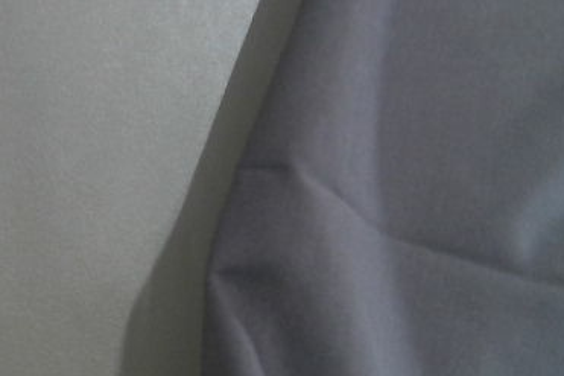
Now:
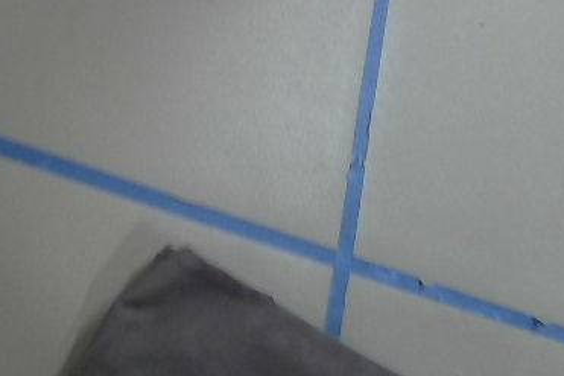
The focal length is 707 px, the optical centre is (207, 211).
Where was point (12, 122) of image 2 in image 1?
out of view
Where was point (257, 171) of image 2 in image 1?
out of view
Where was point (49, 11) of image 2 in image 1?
out of view
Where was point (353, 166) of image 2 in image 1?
out of view
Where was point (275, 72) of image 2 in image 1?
out of view
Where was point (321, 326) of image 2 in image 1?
out of view
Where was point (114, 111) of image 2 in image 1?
out of view
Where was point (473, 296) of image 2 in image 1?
out of view
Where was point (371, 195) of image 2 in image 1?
out of view
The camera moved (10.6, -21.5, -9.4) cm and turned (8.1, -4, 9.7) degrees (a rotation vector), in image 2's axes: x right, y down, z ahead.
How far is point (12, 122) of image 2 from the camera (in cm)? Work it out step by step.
In image 1: out of view, so can't triangulate
Depth by eye ≈ 35.1 cm
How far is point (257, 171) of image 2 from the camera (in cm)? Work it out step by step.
In image 1: out of view, so can't triangulate
Depth by eye ≈ 38.6 cm
